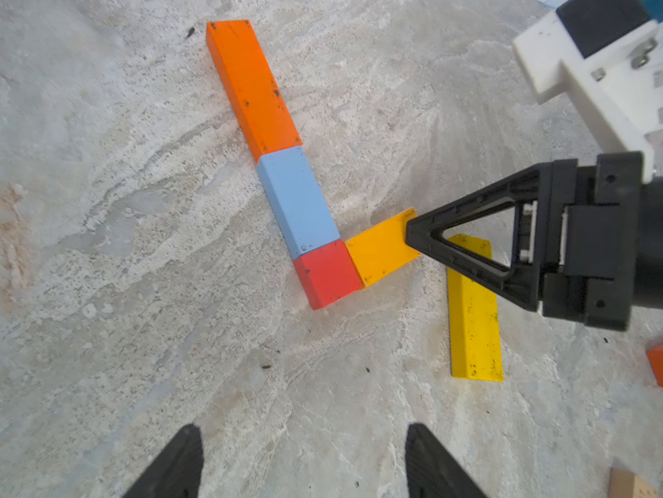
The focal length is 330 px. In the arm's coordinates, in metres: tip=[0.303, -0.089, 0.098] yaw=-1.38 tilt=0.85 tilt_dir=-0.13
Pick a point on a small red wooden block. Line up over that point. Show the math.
Small red wooden block: at (327, 271)
Spot straight below the gripper: (249, 406)
Gap right in the image ≈ 0.038 m
Gap up in the image ≈ 0.066 m
Image right, in the arm's axes = (cos(yaw), sin(yaw)) = (cos(-1.38), sin(-1.38)) = (0.190, -0.982)
Image up, in the arm's axes = (-sin(yaw), cos(yaw)) = (0.982, 0.190)
Move = gap right × image right + gap up × image up = 0.038 × (0.190, -0.982) + 0.066 × (0.982, 0.190) = (0.072, -0.025) m
Target = tip + move = (0.303, -0.089) + (0.072, -0.025) = (0.375, -0.114) m
Length of the move = √(0.072² + (-0.025)²) = 0.076 m
Lined up to begin with (within 0.02 m)? 0.076 ≥ 0.02, so no
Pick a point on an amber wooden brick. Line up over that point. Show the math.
Amber wooden brick: at (379, 247)
Spot straight below the gripper: (249, 406)
Gap right in the image ≈ 0.073 m
Gap up in the image ≈ 0.083 m
Image right, in the arm's axes = (cos(yaw), sin(yaw)) = (cos(-1.38), sin(-1.38)) = (0.190, -0.982)
Image up, in the arm's axes = (-sin(yaw), cos(yaw)) = (0.982, 0.190)
Move = gap right × image right + gap up × image up = 0.073 × (0.190, -0.982) + 0.083 × (0.982, 0.190) = (0.095, -0.056) m
Target = tip + move = (0.303, -0.089) + (0.095, -0.056) = (0.398, -0.145) m
Length of the move = √(0.095² + (-0.056)²) = 0.110 m
Lined up to begin with (within 0.02 m)? 0.110 ≥ 0.02, so no
